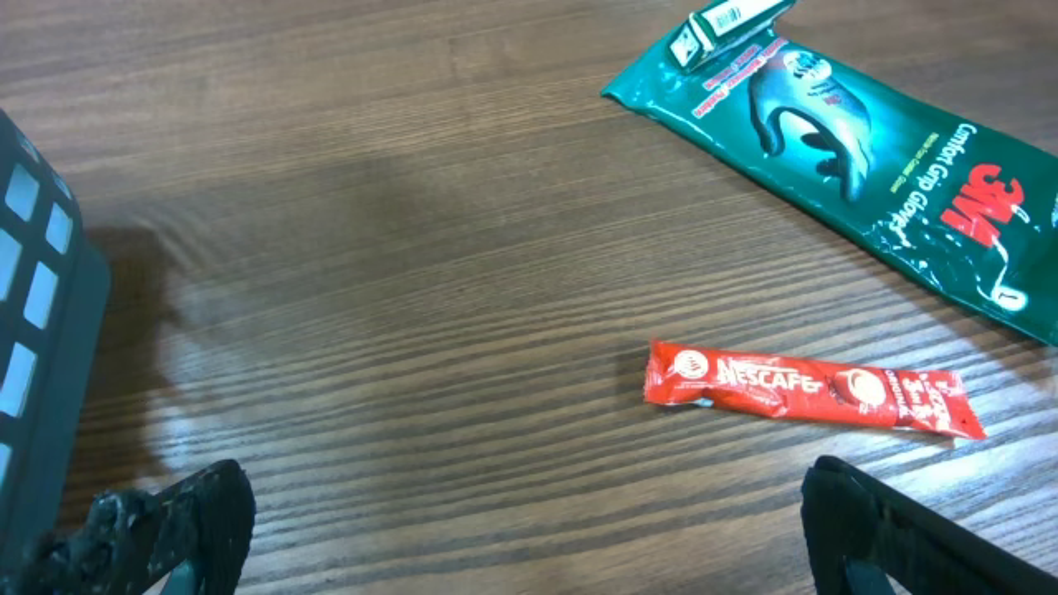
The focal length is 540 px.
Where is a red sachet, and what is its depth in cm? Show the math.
Location: (766, 385)
Edges: (646, 372), (969, 406)
Span in pixels = √((969 − 646)² + (406 − 372)²) = 325 px
Real span ≈ 15.0 cm
Distance = focal length × real span ÷ span in pixels = 540 × 15.0 ÷ 325 = 24.9 cm
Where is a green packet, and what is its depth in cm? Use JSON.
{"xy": [934, 189], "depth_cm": 30.0}
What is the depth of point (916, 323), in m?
0.273
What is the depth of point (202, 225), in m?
0.291
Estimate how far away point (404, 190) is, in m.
0.307
